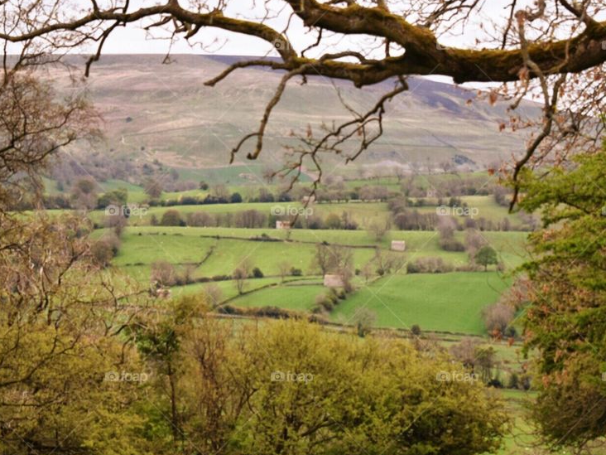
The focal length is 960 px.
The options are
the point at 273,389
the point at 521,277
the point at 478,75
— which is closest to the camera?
the point at 478,75

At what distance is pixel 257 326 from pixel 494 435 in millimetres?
13589

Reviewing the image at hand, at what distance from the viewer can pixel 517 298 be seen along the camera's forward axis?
28409mm

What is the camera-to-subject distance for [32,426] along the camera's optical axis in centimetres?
2516

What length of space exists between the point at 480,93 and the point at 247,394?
37.9 m

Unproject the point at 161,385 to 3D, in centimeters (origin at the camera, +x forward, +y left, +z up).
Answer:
(4553, 675, -756)

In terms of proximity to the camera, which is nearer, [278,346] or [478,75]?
[478,75]

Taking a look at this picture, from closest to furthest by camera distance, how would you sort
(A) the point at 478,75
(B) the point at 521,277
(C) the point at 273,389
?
(A) the point at 478,75
(B) the point at 521,277
(C) the point at 273,389

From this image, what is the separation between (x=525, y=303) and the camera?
106 ft

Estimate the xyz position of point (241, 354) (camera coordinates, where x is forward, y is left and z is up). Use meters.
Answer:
(46.71, 3.02, -6.20)

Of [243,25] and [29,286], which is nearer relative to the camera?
[243,25]

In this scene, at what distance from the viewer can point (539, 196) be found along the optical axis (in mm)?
19537

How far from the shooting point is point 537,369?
29478mm

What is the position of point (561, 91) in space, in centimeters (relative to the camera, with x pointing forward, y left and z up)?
(935, -251, 132)

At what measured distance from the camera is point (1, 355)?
74.4 feet

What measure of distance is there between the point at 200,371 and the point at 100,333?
29.3ft

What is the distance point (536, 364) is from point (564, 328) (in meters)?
8.08

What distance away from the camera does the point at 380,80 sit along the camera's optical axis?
24.3 ft

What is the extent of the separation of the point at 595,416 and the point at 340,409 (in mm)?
14598

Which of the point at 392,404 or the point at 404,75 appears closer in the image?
the point at 404,75

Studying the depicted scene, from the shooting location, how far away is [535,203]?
775 inches

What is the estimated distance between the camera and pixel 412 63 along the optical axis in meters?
7.38

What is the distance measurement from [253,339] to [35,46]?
38864mm
